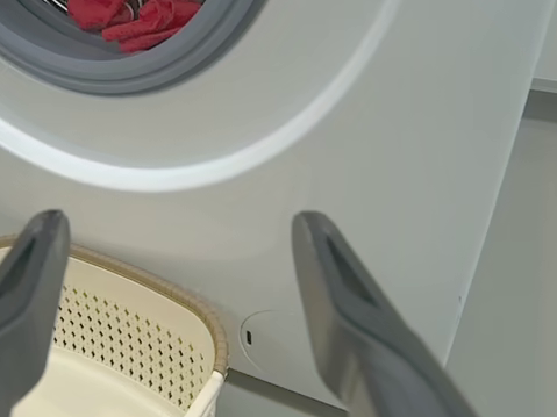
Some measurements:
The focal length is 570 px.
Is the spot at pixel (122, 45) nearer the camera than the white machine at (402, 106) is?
No.
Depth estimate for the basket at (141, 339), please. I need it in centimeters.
51.2 centimeters.
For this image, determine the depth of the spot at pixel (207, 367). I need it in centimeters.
45.1 centimeters.
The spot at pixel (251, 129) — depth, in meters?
0.381 meters.
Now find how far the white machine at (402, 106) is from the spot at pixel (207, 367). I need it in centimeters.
25.0 centimeters.
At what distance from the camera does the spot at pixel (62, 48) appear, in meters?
0.410 meters.
